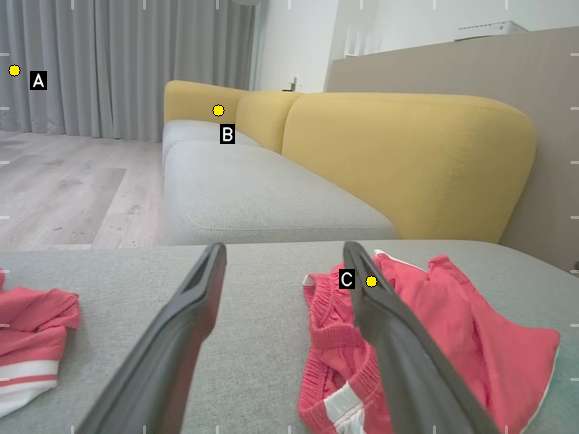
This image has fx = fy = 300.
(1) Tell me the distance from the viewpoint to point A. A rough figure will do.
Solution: Approximately 263 cm.
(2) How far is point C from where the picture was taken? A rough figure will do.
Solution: Its depth is about 9 cm.
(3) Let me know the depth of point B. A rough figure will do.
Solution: 265 cm from the camera.
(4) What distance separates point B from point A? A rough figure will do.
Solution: Roughly 197 cm.
